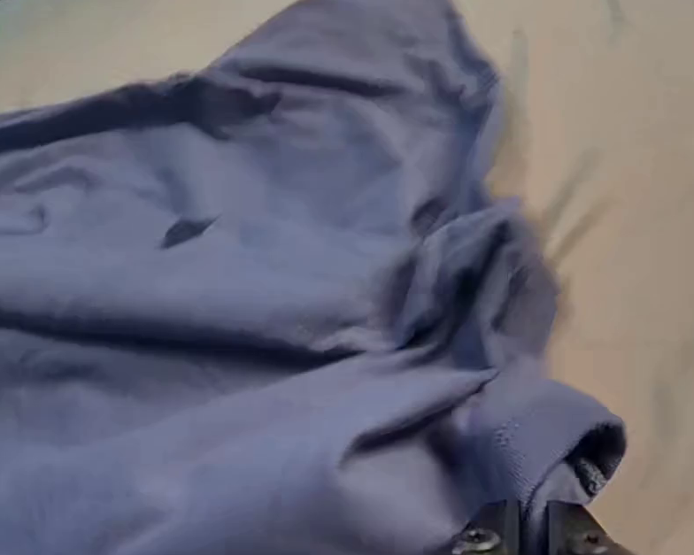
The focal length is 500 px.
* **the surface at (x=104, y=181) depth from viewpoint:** 267 millimeters.
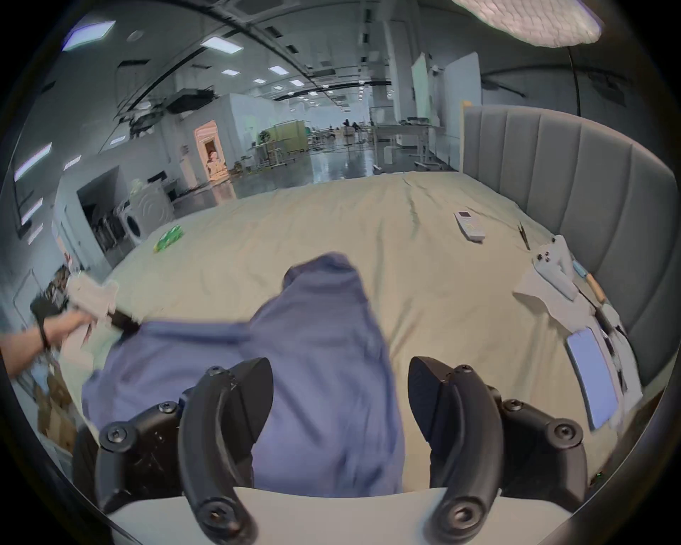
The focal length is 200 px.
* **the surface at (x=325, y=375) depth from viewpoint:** 224 millimeters.
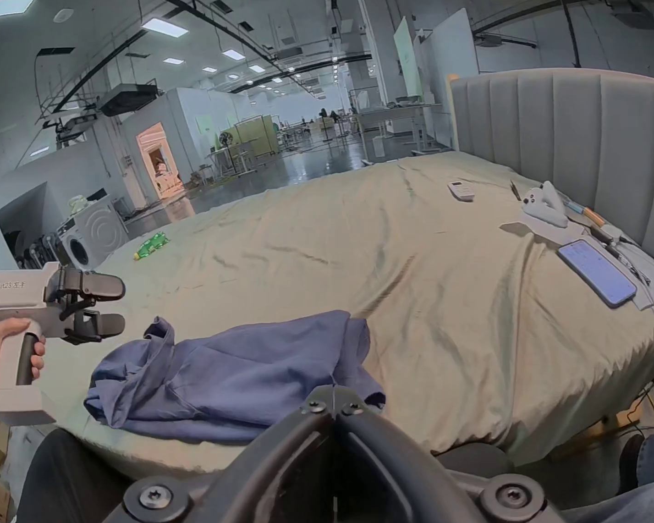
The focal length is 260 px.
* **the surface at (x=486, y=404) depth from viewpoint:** 200 millimeters.
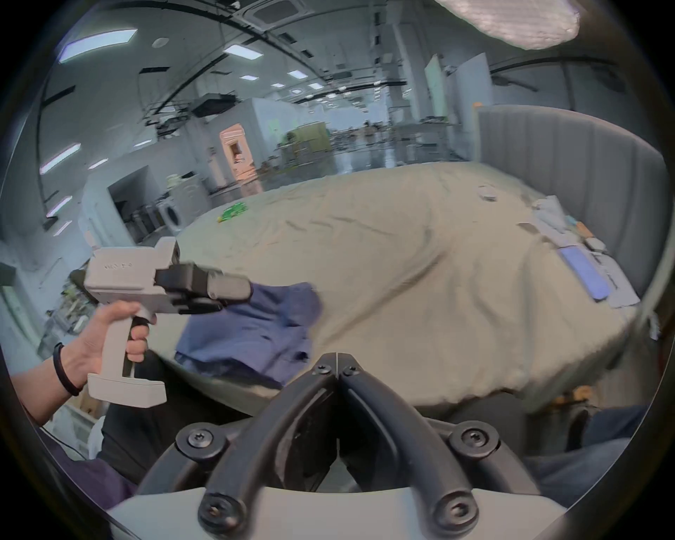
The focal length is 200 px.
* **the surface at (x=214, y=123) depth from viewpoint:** 5283 millimeters.
